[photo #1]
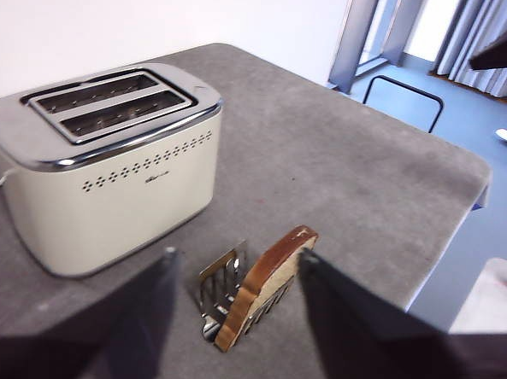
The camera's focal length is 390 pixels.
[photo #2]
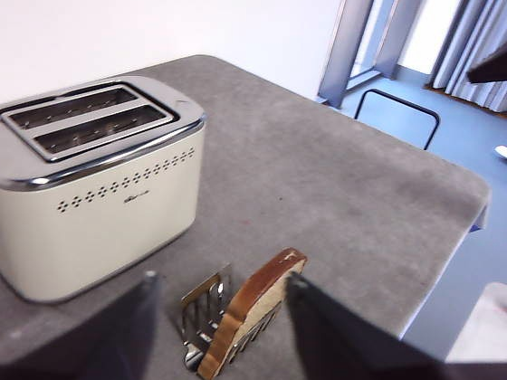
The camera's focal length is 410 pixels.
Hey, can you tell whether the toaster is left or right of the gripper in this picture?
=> Left.
